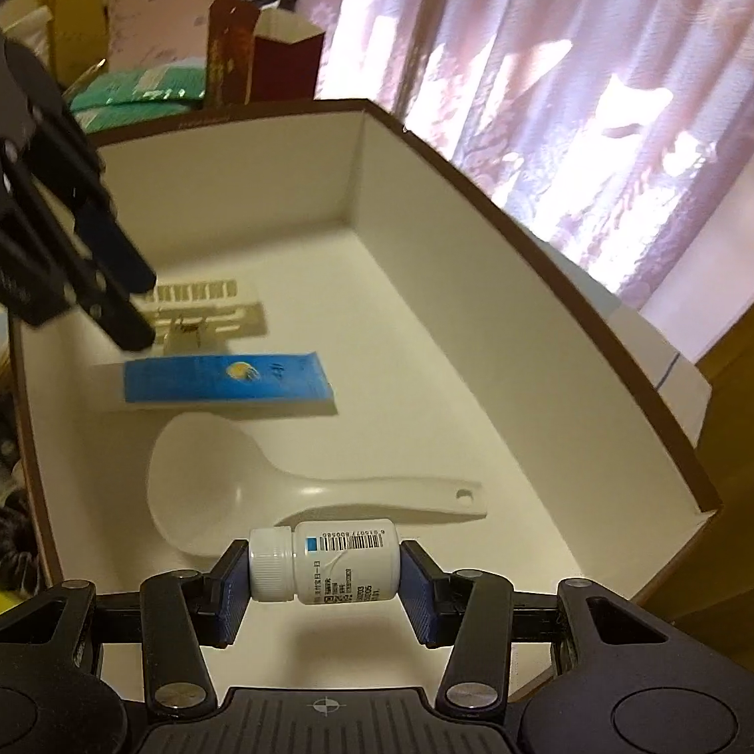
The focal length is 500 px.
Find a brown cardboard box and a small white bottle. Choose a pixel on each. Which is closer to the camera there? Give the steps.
Brown cardboard box: pixel (265, 55), depth ≈ 30.4 cm
Small white bottle: pixel (320, 562), depth ≈ 12.6 cm
Compare the depths: 12.6 < 30.4
Answer: small white bottle
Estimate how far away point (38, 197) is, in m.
0.131
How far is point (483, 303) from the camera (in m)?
0.275
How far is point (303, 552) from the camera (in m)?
0.126
